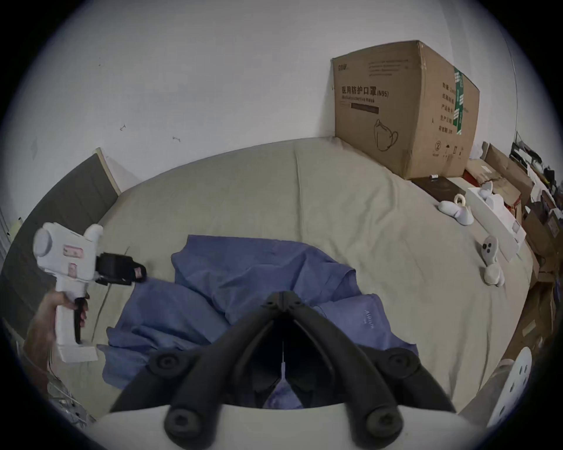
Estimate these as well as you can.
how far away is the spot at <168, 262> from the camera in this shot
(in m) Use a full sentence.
The spot at <168, 262> is at a depth of 0.303 m.
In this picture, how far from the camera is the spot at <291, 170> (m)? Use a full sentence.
The depth of the spot at <291, 170> is 0.546 m.
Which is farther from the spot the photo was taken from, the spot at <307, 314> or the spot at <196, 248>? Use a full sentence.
Of the spot at <307, 314> and the spot at <196, 248>, the more distant from the viewpoint is the spot at <196, 248>.
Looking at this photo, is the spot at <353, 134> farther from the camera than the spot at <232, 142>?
no
